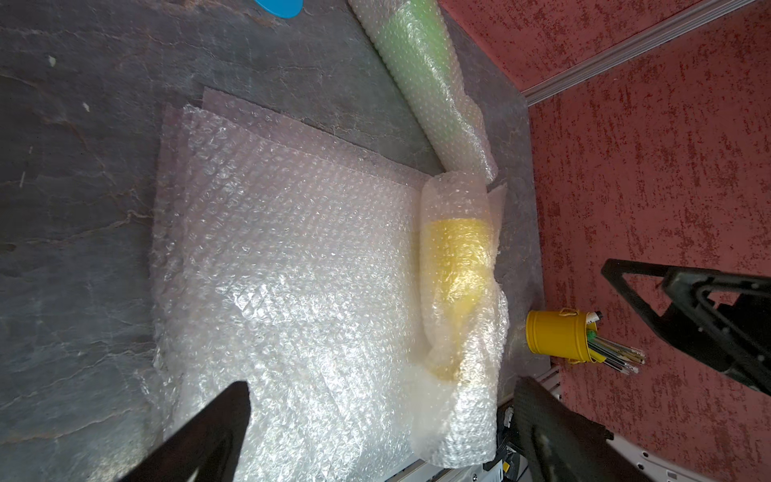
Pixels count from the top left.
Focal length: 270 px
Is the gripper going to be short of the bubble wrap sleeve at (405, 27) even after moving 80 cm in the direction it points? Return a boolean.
False
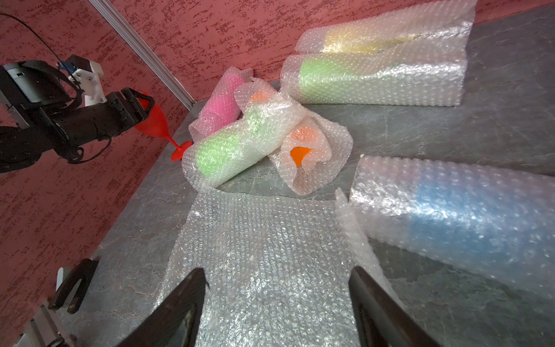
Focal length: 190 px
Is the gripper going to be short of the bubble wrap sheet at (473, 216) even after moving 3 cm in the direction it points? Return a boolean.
True
